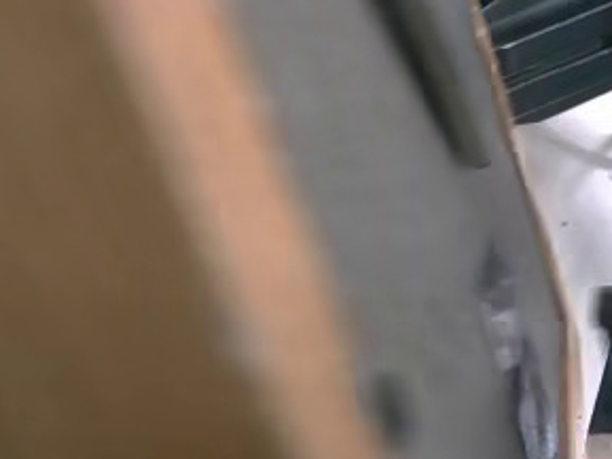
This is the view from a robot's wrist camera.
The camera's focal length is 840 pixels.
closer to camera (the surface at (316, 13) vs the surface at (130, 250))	the surface at (130, 250)
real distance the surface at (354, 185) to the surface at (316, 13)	0.015 m
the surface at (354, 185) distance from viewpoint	0.063 m
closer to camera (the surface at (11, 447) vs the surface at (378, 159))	the surface at (11, 447)
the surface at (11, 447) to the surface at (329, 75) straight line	0.036 m
